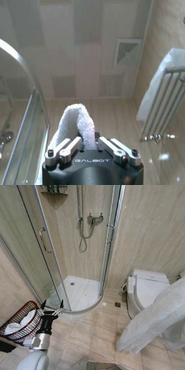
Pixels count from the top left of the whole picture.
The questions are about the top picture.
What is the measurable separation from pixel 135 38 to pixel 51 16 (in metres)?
0.88

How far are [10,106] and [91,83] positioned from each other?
108.4 centimetres

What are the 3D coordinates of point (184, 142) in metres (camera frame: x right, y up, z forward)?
(0.622, -0.255, 0.900)

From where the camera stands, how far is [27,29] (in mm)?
1225

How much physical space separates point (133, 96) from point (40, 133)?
1226 millimetres

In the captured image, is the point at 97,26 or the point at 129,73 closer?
the point at 97,26

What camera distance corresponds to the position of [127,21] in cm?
128.2

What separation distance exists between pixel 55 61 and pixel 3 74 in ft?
2.18

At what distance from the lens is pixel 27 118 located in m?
0.94

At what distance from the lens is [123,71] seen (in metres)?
1.56

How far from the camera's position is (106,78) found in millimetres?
1590

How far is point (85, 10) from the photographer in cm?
119.6

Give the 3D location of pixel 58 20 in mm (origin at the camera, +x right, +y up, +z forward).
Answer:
(-335, 536, 1213)

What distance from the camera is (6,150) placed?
124.6 centimetres

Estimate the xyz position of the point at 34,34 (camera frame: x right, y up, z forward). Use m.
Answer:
(-0.604, 0.456, 1.253)

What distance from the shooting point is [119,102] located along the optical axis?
1.75 m

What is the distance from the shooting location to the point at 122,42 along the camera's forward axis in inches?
54.31

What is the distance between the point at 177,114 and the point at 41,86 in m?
1.41

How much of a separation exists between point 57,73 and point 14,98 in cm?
69.5

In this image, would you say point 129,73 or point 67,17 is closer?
point 67,17
